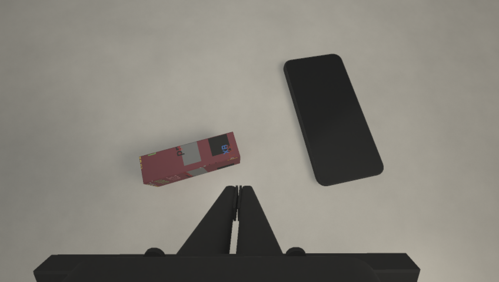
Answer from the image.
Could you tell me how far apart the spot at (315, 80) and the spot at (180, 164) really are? 184 millimetres
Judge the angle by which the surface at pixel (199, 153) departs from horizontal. 0 degrees
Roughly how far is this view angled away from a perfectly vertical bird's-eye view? 17 degrees
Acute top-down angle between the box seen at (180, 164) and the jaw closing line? 17 degrees
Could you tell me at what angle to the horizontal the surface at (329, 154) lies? 0 degrees
